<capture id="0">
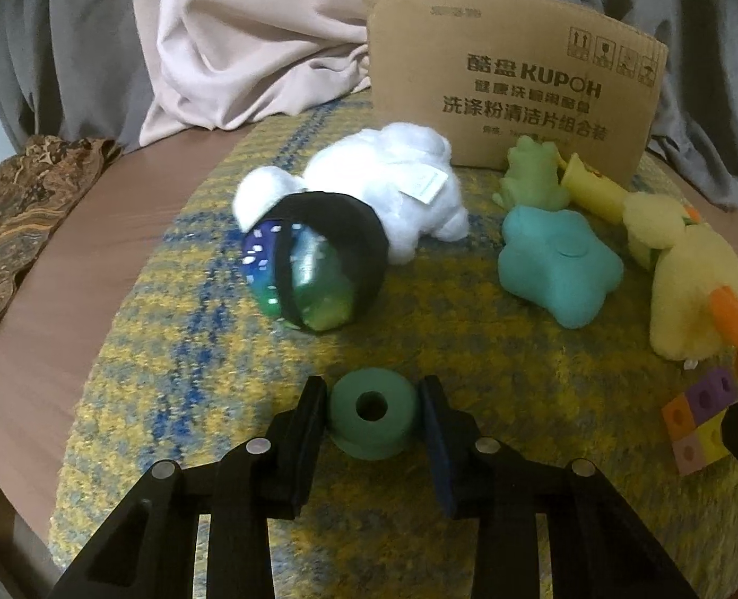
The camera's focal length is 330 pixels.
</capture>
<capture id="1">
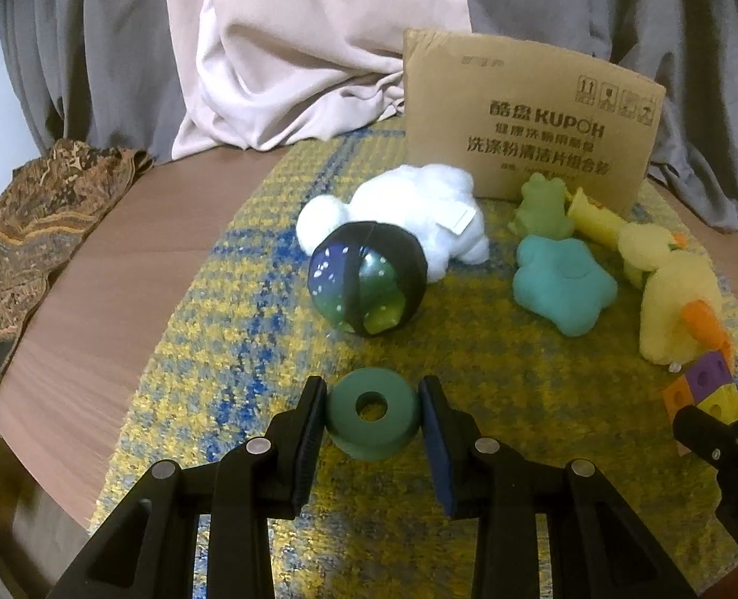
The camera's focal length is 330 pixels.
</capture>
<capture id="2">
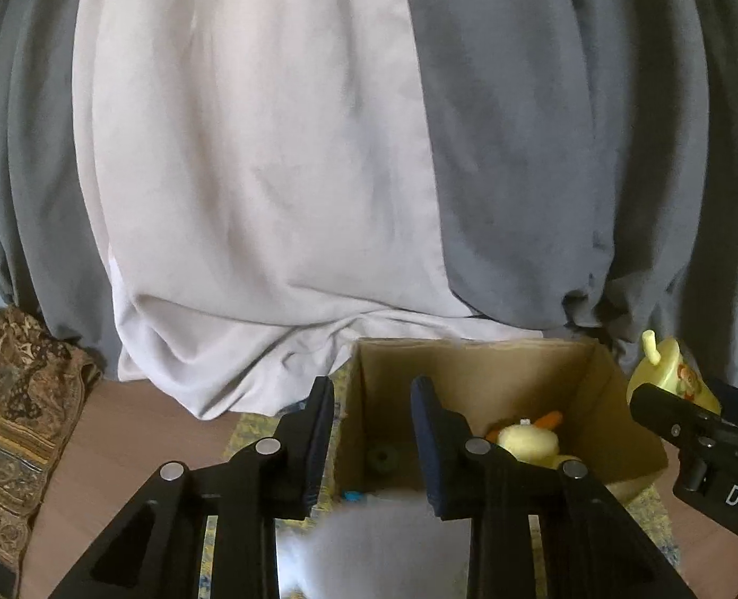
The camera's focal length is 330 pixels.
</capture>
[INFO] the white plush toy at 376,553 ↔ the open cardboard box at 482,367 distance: 20.1 cm
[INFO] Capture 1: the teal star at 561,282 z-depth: 17.1 cm
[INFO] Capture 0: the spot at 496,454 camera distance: 7.0 cm
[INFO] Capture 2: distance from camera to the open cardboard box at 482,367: 27.6 cm
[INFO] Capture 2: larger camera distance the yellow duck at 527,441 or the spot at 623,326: the spot at 623,326
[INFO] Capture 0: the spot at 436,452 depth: 8.3 cm
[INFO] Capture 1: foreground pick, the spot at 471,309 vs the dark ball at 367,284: the dark ball at 367,284
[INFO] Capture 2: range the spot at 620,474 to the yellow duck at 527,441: 9.8 cm
